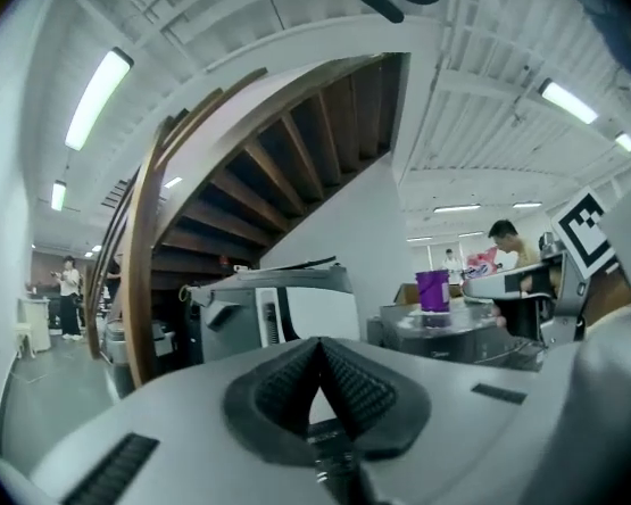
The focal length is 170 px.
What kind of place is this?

It looks like an indoor workspace with white walls and ceiling lights.

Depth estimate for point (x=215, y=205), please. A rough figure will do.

4 feet

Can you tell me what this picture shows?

A wide, curved view over a gripper shows a bright indoor room with wooden stairs, some equipment, a purple container and a few people.

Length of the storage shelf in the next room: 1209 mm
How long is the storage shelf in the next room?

1209 mm

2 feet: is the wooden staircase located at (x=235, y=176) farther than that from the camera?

Yep

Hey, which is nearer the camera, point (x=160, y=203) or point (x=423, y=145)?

Point (x=160, y=203)

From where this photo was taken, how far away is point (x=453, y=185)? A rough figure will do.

9 feet

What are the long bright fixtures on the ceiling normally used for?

Lighting the room

